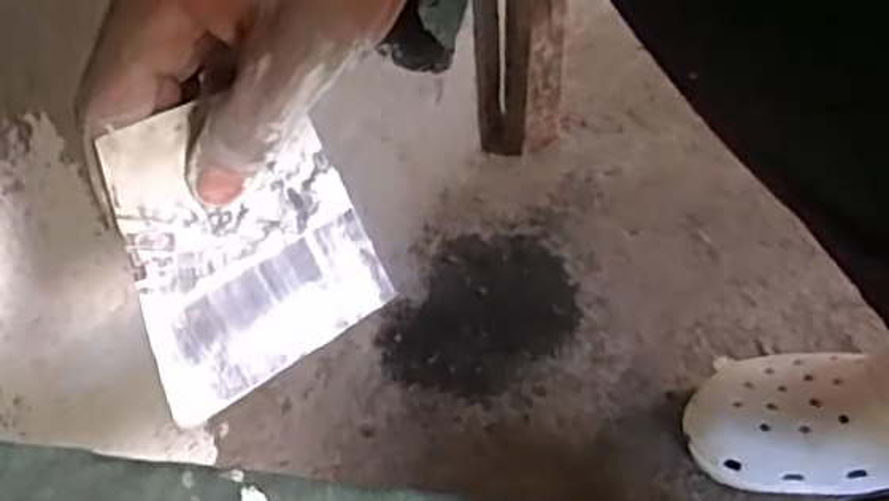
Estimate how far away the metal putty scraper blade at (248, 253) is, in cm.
33.0
